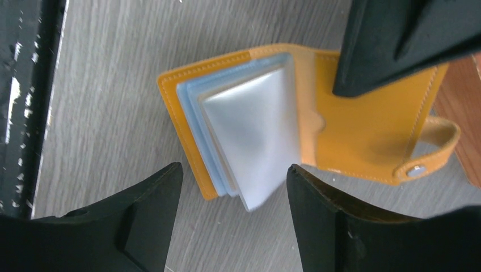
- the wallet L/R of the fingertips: Right
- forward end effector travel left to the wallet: 2.5 cm
